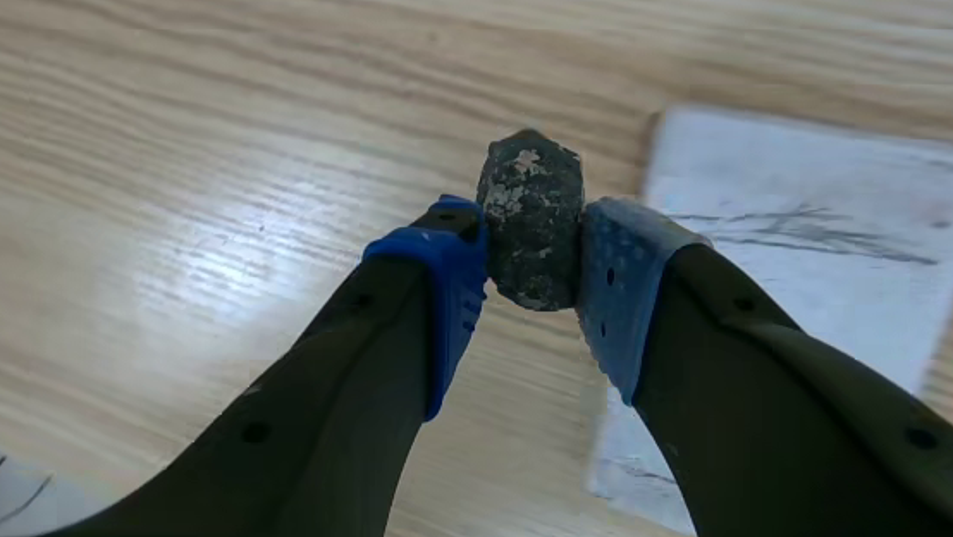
The z-distance from the camera to the white streak plate is 136 mm.
The real-world width of the dark grey speckled mineral is close to 20 mm.
The longest visible dimension of the dark grey speckled mineral is 38 mm.
